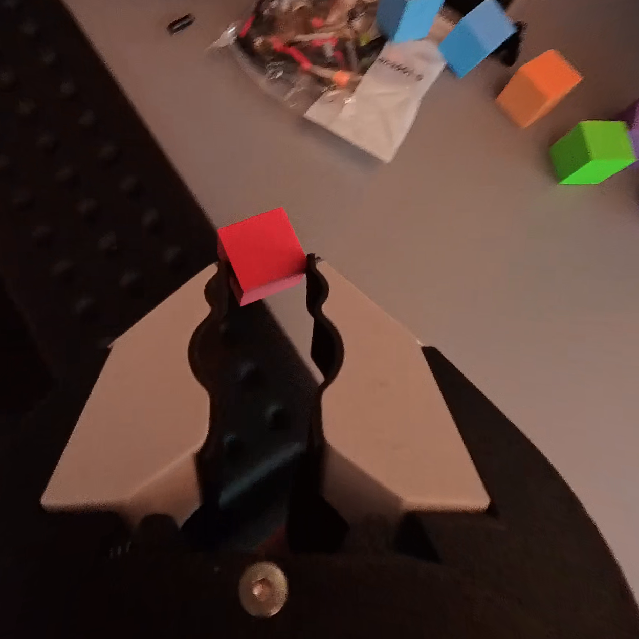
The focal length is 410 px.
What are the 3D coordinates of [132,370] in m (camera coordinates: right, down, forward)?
(-0.040, 0.010, 0.082)

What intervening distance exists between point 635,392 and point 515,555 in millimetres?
225

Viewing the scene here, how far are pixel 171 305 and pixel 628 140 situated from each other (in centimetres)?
26.9

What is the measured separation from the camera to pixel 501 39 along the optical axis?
0.813 feet

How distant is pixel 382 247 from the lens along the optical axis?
0.761 ft

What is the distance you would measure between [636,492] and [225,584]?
0.249m

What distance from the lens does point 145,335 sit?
92mm

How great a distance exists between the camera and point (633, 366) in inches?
9.66

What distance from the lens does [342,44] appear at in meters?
0.250

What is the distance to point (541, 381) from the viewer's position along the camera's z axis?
9.16 inches

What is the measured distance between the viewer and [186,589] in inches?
1.93

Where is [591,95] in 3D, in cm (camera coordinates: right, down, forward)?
(17.0, -14.5, 28.4)

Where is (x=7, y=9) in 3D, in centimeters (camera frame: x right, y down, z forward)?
(-17.0, -16.9, 19.6)

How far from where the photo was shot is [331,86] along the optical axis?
0.794 ft

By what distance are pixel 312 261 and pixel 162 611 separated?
10.2 centimetres

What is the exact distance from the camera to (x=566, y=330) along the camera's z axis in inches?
9.54
